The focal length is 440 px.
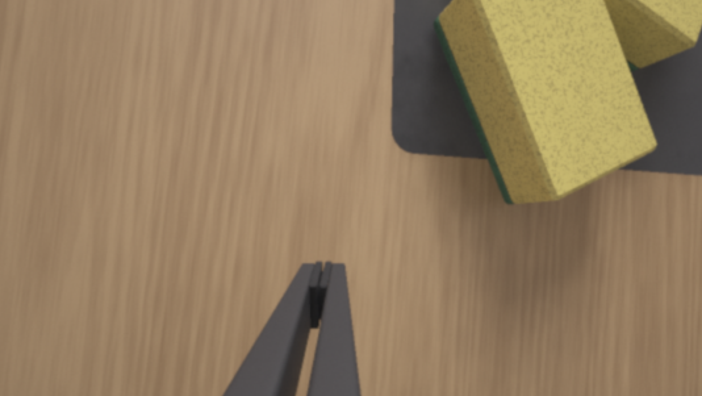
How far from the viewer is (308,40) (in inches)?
8.16

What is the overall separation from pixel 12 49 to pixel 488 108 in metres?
0.20

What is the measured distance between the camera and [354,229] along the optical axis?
8.11 inches

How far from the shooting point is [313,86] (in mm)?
206

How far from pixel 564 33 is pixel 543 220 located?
0.09m

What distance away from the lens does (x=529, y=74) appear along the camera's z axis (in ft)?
0.62

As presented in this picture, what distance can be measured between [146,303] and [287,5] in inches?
5.70

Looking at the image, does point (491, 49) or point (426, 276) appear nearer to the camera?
point (491, 49)

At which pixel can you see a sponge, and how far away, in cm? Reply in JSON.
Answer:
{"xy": [543, 83], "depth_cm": 19.0}

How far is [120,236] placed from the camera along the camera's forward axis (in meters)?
0.18

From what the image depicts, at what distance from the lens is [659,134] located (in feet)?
0.83

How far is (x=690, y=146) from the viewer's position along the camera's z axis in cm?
25.9

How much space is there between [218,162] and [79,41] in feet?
0.24

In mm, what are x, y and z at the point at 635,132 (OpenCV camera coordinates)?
(134, -31, 201)

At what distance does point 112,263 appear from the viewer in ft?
0.60

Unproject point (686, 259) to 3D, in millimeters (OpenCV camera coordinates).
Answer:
(202, 37, 253)
